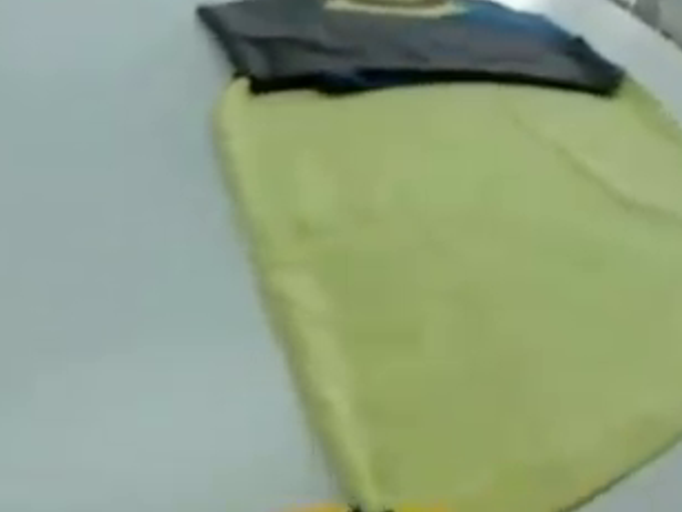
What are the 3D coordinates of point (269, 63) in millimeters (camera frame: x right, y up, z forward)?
(-42, 113, 257)

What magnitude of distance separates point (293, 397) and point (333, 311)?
0.111ft

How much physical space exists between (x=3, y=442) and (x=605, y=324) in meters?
0.221

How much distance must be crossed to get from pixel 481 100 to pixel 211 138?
159mm

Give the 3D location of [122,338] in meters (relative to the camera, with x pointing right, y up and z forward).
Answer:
(-0.072, -0.025, 0.142)

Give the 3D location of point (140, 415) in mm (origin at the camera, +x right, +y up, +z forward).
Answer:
(-60, -46, 125)

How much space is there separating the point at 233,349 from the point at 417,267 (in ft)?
0.239

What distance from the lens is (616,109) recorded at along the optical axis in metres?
0.301

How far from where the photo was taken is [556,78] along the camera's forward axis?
1.001 ft

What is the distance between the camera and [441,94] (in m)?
0.264

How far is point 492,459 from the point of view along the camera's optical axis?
0.126m

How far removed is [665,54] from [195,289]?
0.643m

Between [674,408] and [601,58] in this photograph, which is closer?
[674,408]

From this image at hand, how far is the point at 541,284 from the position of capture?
0.174 m

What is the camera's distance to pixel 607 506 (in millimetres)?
116

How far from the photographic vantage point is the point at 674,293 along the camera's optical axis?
18.1 centimetres

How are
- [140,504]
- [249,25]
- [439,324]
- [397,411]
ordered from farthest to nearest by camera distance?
[249,25], [439,324], [397,411], [140,504]

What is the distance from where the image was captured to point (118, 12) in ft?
1.108

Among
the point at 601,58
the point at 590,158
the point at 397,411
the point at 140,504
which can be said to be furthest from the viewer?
the point at 601,58

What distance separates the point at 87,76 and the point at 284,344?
9.22 inches

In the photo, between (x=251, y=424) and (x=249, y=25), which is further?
(x=249, y=25)

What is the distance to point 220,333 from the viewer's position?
0.147 metres

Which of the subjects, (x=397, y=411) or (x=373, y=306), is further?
(x=373, y=306)
